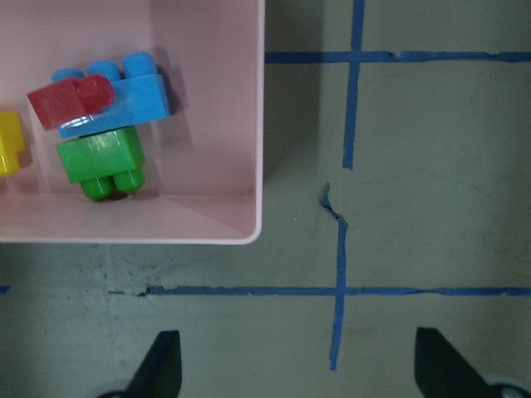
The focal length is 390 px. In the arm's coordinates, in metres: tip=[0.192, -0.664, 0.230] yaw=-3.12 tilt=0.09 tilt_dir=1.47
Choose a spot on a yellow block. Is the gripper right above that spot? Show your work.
Yellow block: at (12, 140)
Spot straight below the gripper: (281, 210)
Error right in the picture ≈ -0.249 m
Error up in the picture ≈ 0.077 m
Picture right, in the arm's axes = (cos(yaw), sin(yaw)) = (cos(-3.12), sin(-3.12)) = (-1.000, -0.022)
Picture up, in the arm's axes = (-sin(yaw), cos(yaw)) = (0.022, -1.000)
Move = error right * picture right + error up * picture up = -0.249 * (-1.000, -0.022) + 0.077 * (0.022, -1.000) = (0.251, -0.072) m
New position = tip + move = (0.192, -0.664) + (0.251, -0.072) = (0.443, -0.736) m
Distance to move = sqrt(0.251^2 + (-0.072)^2) = 0.261 m
Lined up (within 0.02 m)? 0.261 >= 0.02, so no
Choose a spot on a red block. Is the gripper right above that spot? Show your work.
Red block: at (69, 99)
Spot straight below the gripper: (281, 210)
Error right in the picture ≈ -0.169 m
Error up in the picture ≈ 0.110 m
Picture right, in the arm's axes = (cos(yaw), sin(yaw)) = (cos(-3.12), sin(-3.12)) = (-1.000, -0.022)
Picture up, in the arm's axes = (-sin(yaw), cos(yaw)) = (0.022, -1.000)
Move = error right * picture right + error up * picture up = -0.169 * (-1.000, -0.022) + 0.110 * (0.022, -1.000) = (0.171, -0.106) m
New position = tip + move = (0.192, -0.664) + (0.171, -0.106) = (0.363, -0.770) m
Distance to move = sqrt(0.171^2 + (-0.106)^2) = 0.201 m
Lined up (within 0.02 m)? 0.201 >= 0.02, so no
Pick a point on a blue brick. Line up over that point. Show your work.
Blue brick: at (141, 103)
Spot straight below the gripper: (281, 210)
Error right in the picture ≈ -0.119 m
Error up in the picture ≈ 0.107 m
Picture right, in the arm's axes = (cos(yaw), sin(yaw)) = (cos(-3.12), sin(-3.12)) = (-1.000, -0.022)
Picture up, in the arm's axes = (-sin(yaw), cos(yaw)) = (0.022, -1.000)
Move = error right * picture right + error up * picture up = -0.119 * (-1.000, -0.022) + 0.107 * (0.022, -1.000) = (0.121, -0.104) m
New position = tip + move = (0.192, -0.664) + (0.121, -0.104) = (0.313, -0.768) m
Distance to move = sqrt(0.121^2 + (-0.104)^2) = 0.160 m
Lined up before moving (within 0.02 m)? 0.160 >= 0.02, so no
